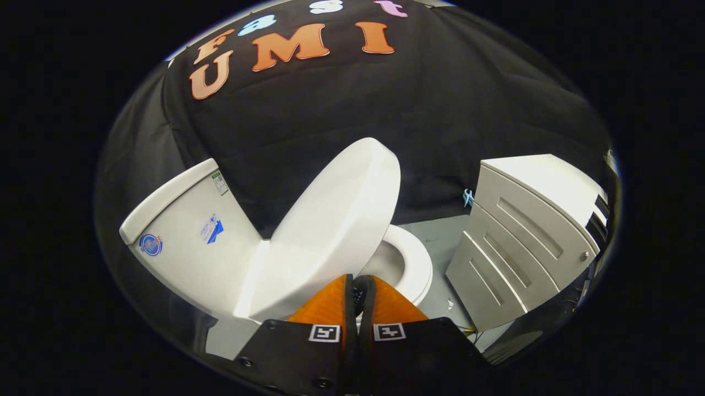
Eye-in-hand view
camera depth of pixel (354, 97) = 71.5 cm
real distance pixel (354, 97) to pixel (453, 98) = 56.8 cm
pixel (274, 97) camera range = 65.3 cm
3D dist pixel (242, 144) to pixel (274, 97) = 33.3 cm
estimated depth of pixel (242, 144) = 77.5 cm
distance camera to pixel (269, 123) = 73.4 cm
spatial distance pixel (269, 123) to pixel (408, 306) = 96.1 cm
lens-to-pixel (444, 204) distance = 113.8 cm
